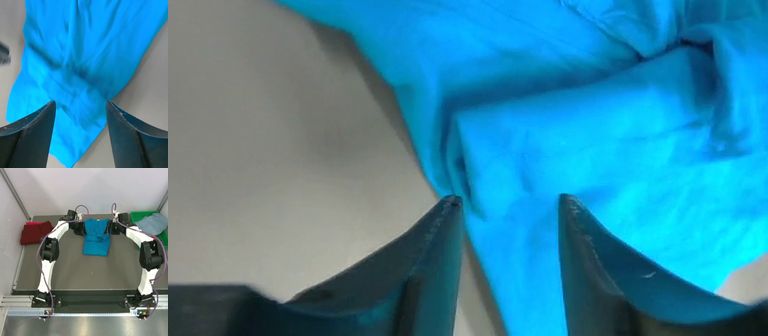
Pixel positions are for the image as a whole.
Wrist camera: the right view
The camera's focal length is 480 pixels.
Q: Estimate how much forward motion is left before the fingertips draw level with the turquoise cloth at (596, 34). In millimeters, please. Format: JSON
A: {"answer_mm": 76}
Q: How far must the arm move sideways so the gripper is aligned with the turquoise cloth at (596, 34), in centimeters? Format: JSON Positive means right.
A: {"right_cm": 3.5}
